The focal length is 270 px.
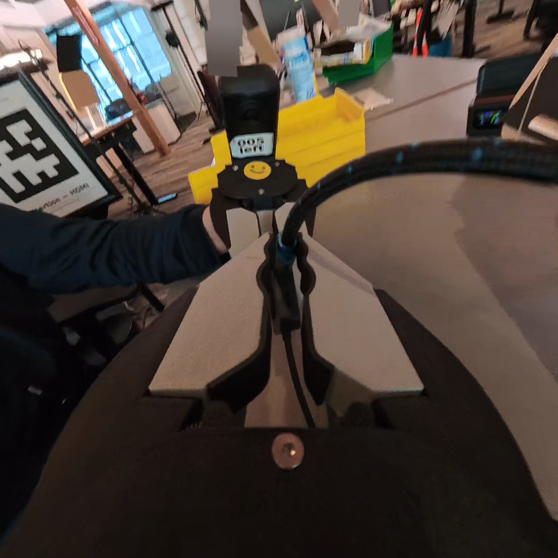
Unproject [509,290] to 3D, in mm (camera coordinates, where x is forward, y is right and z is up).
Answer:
(226, 194, -9)

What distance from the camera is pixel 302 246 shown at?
0.12 metres

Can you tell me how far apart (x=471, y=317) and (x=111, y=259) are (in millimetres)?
468

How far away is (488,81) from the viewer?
1.283ft

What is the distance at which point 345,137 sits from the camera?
390 mm

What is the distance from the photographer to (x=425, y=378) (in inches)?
2.65

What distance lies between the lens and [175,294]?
15.28 inches

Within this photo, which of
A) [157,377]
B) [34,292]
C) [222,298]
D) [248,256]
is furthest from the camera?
[34,292]

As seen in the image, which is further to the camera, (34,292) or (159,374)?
(34,292)

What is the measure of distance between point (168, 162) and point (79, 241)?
16.015 feet

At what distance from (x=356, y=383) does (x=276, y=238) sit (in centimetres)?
8.3

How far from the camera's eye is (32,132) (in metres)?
0.60

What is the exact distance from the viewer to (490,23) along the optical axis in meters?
4.07

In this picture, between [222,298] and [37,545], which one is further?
[222,298]

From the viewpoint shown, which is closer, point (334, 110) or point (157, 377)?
point (157, 377)

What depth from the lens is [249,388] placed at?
7.3 cm

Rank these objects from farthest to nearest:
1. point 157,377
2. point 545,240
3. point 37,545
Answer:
1. point 545,240
2. point 157,377
3. point 37,545

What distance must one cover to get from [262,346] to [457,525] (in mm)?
49

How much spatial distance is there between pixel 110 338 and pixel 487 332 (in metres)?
0.74

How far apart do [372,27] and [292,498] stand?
1.52 meters

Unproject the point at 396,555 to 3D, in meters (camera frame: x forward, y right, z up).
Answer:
(0.041, 0.017, -0.039)

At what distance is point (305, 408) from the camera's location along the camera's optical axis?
216mm

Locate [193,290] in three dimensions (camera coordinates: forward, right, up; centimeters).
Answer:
(9.6, -2.9, -0.4)
